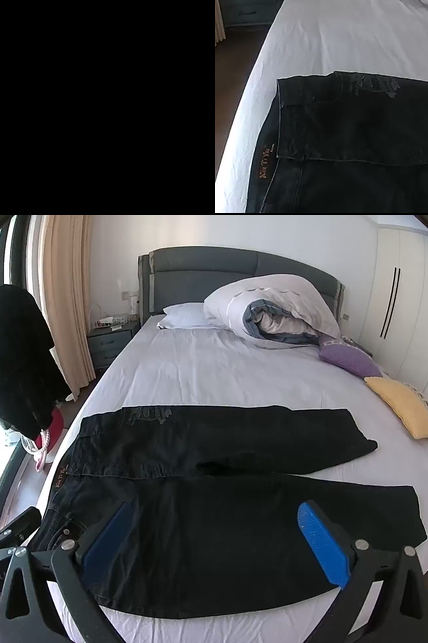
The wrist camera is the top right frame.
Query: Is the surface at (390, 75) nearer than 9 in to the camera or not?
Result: No
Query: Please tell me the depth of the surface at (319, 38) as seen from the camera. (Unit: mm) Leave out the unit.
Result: 653
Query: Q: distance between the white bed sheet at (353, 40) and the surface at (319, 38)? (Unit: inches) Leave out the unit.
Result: 3.6
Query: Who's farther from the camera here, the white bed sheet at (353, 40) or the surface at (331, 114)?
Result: white bed sheet at (353, 40)
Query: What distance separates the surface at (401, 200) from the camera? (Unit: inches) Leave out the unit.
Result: 11.3
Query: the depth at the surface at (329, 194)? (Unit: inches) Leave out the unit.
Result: 11.5
